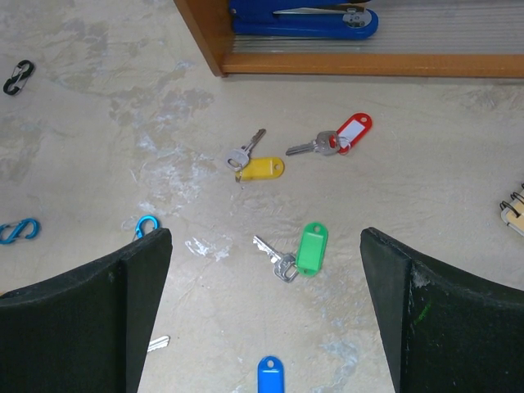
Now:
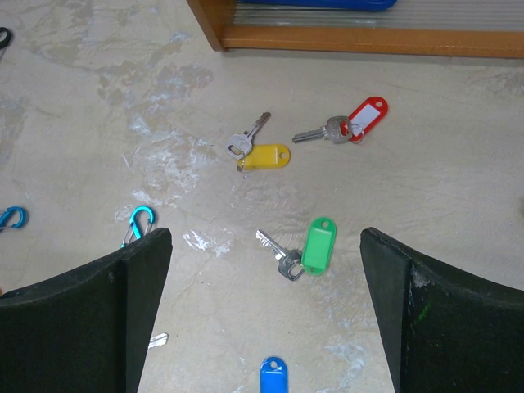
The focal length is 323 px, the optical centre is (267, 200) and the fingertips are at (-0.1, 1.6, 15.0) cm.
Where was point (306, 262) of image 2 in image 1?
[300, 264]
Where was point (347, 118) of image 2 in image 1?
[335, 132]
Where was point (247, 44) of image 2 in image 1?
[244, 69]
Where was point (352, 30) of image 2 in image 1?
[337, 55]
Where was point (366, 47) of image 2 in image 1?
[350, 70]
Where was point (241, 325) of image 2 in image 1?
[239, 326]
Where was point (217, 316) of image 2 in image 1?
[216, 318]
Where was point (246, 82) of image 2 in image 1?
[244, 103]
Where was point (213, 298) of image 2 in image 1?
[212, 301]
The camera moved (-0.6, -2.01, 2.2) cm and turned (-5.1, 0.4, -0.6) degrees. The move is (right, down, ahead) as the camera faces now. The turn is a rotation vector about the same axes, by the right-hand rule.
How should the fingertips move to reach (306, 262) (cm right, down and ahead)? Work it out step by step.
Same point in image 1: (300, 264)
Lens distortion: small
Without the rotation = (300, 264) rotated by (5.1, -0.4, 0.6) degrees = (297, 235)
Disparity in y = 235 − 262 = -27 px
Pixels from centre = 235 − 200 = 35 px
Depth = (focal length × move down − pixels from centre × move ahead) ÷ disparity = (323 × (-2.01) − 35 × 2.2) ÷ (-27) = (-649.23 − 77) ÷ (-27) = -726.23 ÷ (-27) = 26.9 cm
Right of the camera = (x − centre x) × depth ÷ focal length = (306 − 267) × 26.9 ÷ 323 = 3.2 cm
Down from the camera = (y − centre y) × depth ÷ focal length = (262 − 200) × 26.9 ÷ 323 = 5.2 cm
From the fingertips = (right, down, depth) − fingertips = (3.2, 5.2, 26.9) − (-0.1, 1.6, 15.0) = (3.3, 3.6, 11.9) cm
Between the fingers? no
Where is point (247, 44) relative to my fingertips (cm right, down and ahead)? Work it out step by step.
Same point in image 1: (244, 69)
Lens distortion: small
Without the rotation = (244, 69) rotated by (5.1, -0.4, 0.6) degrees = (242, 34)
Disparity in y = 34 − 44 = -10 px
Pixels from centre = 34 − 200 = -166 px
Depth = (focal length × move down − pixels from centre × move ahead) ÷ disparity = (323 × (-2.01) − (-166) × 2.2) ÷ (-10) = (-649.23 − (-365.2)) ÷ (-10) = -284.03 ÷ (-10) = 28.4 cm
Right of the camera ≈ -1.8 cm
Down from the camera ≈ -13.9 cm
From the fingertips = (right, down, depth) − fingertips = (-1.8, -13.9, 28.4) − (-0.1, 1.6, 15.0) = (-1.7, -15.5, 13.4) cm
Between the fingers? no
